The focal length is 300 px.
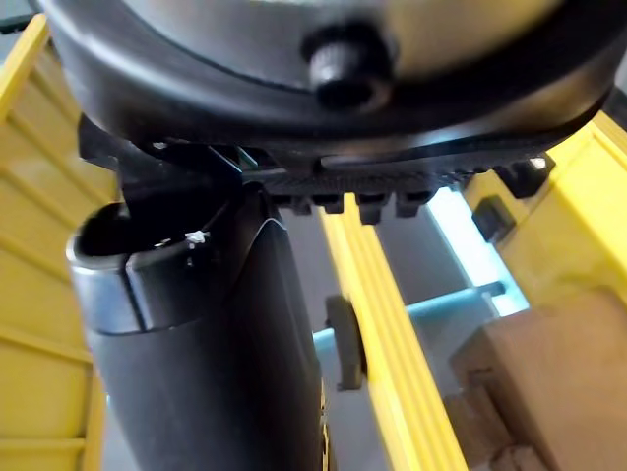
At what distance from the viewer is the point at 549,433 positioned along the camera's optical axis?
45.4 cm

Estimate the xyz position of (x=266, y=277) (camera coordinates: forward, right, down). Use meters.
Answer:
(0.072, -0.011, 0.010)

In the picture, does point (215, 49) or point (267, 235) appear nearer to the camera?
point (215, 49)

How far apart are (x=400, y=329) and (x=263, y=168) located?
0.31 m

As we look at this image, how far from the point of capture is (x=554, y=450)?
44.4 centimetres

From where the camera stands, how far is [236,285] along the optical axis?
0.06 m

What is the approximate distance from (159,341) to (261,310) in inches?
0.84

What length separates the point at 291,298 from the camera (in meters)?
0.08

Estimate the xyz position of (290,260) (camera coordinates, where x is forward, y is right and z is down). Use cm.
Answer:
(8.7, -0.7, 0.7)

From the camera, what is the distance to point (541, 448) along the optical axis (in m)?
0.45

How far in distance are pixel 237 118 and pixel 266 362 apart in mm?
52

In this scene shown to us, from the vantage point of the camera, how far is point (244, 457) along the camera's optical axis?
66mm

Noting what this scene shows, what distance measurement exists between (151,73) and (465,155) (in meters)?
0.06

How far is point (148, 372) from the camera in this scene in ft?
0.19

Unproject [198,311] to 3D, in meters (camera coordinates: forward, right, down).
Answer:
(0.056, -0.022, 0.014)

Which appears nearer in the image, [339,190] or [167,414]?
[167,414]

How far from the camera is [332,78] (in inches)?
1.76

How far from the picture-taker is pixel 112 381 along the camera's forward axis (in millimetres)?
59

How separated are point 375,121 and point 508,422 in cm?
63.3

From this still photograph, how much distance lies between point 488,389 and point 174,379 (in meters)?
0.63

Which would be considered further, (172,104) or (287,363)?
(287,363)
